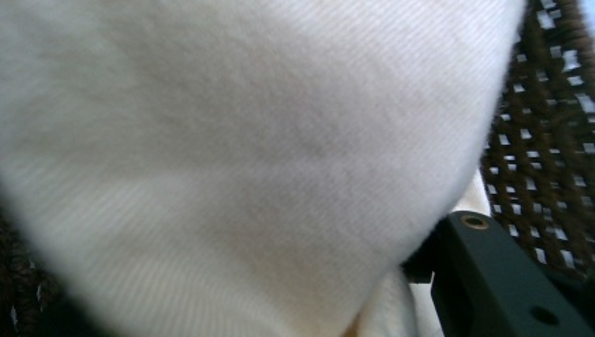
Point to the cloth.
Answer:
(246, 141)

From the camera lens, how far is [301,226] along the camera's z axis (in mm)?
63
